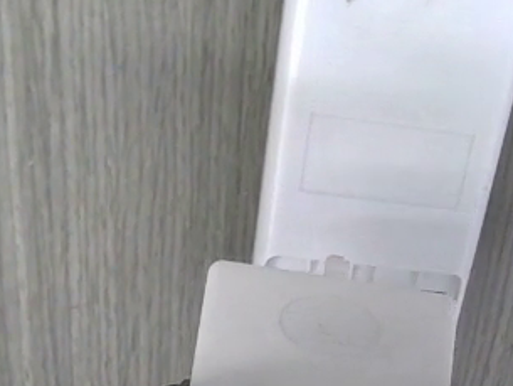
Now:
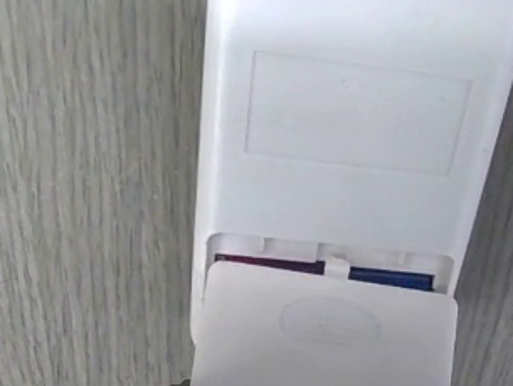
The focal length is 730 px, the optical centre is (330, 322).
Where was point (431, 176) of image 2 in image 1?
[443, 210]
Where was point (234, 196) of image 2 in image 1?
[289, 226]
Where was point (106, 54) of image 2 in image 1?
[188, 119]
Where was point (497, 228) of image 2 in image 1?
[492, 259]
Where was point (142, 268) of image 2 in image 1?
[202, 293]
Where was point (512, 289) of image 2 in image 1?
[505, 310]
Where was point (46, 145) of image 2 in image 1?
[133, 190]
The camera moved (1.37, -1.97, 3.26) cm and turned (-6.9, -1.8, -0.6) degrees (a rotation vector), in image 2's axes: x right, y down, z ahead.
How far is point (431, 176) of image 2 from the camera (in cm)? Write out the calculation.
Match in image 1: (443, 210)
Lens distortion: small
With the camera's turn undone = (443, 210) rotated by (6.9, 1.8, 0.6) degrees = (472, 118)
Shift in y = 118 − 176 = -58 px
Pixels from centre = 118 − 322 = -204 px
Depth = (focal length × move down − pixels from centre × move ahead) / shift = (730 × (-1.97) − (-204) × 3.26) / (-58) = (-1438.1 − (-665.04)) / (-58) = -773.06 / (-58) = 13.3 cm
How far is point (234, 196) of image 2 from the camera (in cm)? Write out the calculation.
Match in image 1: (289, 226)
Lens distortion: small
With the camera's turn undone = (289, 226) rotated by (6.9, 1.8, 0.6) degrees = (313, 135)
Shift in x = 313 − 234 = 79 px
Pixels from centre = 313 − 330 = -17 px
Depth = (focal length × move right − pixels from centre × move ahead) / shift = (730 × 1.37 − (-17) × 3.26) / 79 = (1000.1 − (-55.42)) / 79 = 1055.52 / 79 = 13.4 cm
